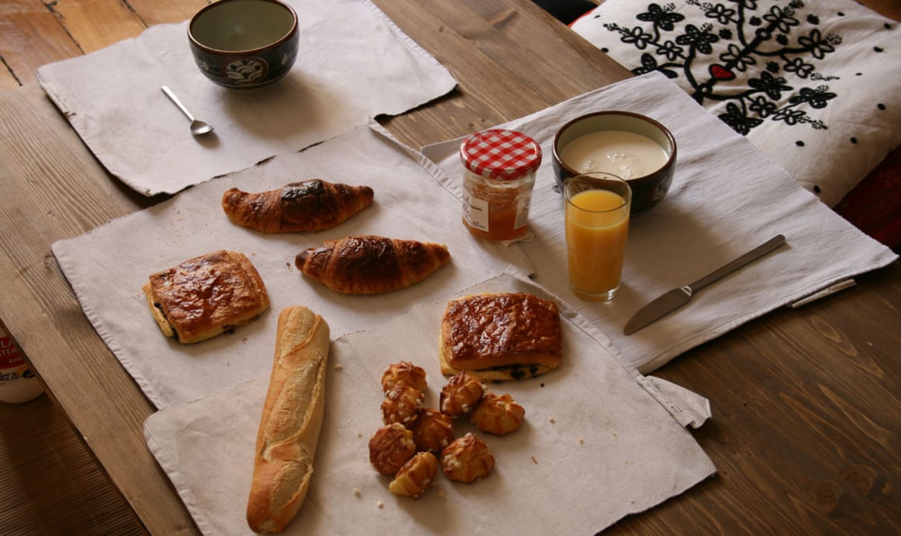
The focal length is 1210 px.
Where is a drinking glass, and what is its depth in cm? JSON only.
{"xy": [597, 233], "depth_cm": 112.7}
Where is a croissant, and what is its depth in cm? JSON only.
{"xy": [370, 263], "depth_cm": 117.4}
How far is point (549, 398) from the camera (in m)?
1.085
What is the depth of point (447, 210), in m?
1.274
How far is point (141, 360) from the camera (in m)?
1.119
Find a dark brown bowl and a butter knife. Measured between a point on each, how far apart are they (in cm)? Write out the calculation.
Dark brown bowl: pixel (629, 123), depth ~ 126.5 cm
Butter knife: pixel (694, 287), depth ~ 117.5 cm
Gap across the image ~ 17.7 cm
Depth gap = 126.5 - 117.5 = 9.0 cm
Distance = sqrt(gap across the image**2 + depth gap**2) = sqrt(17.7**2 + 9.0**2) = 19.9 cm
